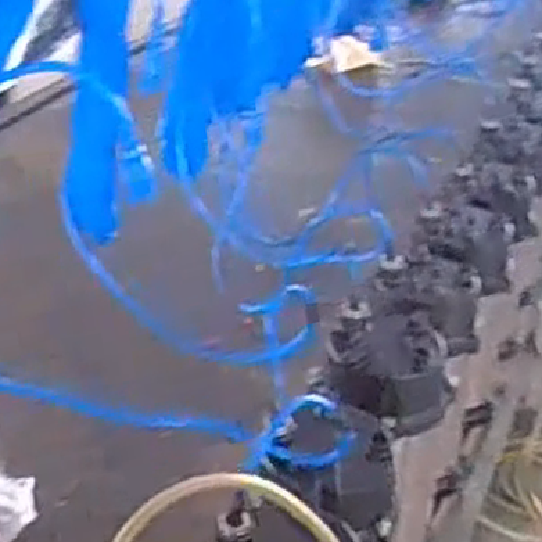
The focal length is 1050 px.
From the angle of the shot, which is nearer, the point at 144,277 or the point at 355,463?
the point at 355,463

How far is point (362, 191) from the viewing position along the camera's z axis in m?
1.37

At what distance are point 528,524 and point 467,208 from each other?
45.46 inches

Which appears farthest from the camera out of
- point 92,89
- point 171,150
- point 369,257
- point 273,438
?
point 171,150

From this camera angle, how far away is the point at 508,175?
1378 mm

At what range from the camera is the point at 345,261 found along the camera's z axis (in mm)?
1072

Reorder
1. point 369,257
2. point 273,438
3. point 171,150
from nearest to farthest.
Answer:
point 273,438 → point 369,257 → point 171,150

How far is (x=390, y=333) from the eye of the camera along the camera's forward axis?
1035mm

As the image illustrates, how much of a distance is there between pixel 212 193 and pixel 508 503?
1.34 metres

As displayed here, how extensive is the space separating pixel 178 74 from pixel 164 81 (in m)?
0.02

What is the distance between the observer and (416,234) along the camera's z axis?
1260mm

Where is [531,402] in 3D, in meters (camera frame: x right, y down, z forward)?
(0.608, 0.306, 2.517)

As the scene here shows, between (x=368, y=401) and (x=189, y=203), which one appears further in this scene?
(x=189, y=203)

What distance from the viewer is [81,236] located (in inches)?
40.83

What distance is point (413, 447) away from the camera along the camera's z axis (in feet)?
3.35

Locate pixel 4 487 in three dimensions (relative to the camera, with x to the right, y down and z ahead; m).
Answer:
(-0.264, 0.214, 1.048)

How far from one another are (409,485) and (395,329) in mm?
155

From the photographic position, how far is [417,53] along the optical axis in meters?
2.18

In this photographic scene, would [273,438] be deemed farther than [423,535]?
No

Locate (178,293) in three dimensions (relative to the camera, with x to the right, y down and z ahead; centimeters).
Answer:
(-11.5, 2.7, 129.8)

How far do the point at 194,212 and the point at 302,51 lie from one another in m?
0.41

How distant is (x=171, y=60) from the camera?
1.19 m

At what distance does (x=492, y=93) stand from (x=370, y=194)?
0.42 m
